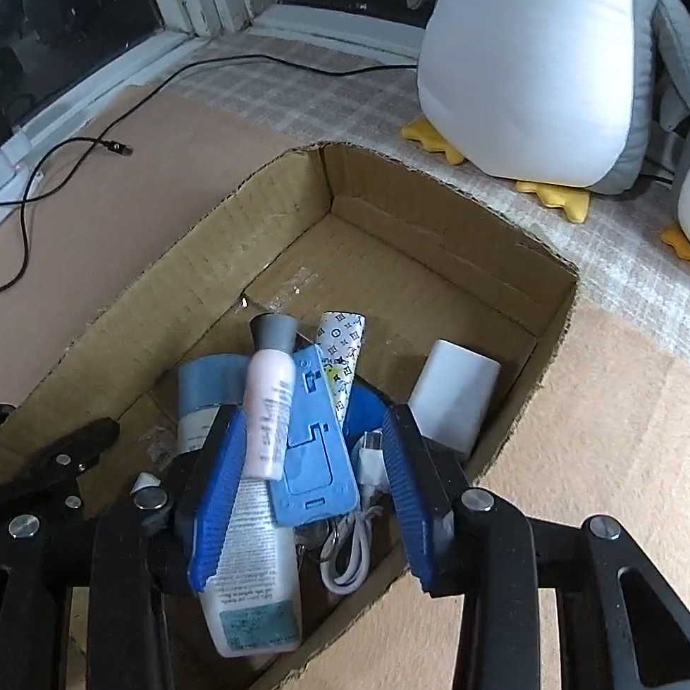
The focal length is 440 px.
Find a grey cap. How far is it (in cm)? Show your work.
Pixel: (273, 331)
Opposite edges: (251, 330), (296, 335)
Size in the image = √((296 - 251)² + (335 - 330)²) = 45 px
Actual size ≈ 2.4 cm
Depth = focal length · actual size / size in the image = 440 · 2.4 / 45 = 23.5 cm
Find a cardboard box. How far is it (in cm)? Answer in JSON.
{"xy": [332, 226], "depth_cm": 27.5}
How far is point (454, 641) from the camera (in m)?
0.148
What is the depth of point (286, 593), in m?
0.151
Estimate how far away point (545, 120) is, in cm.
21.3
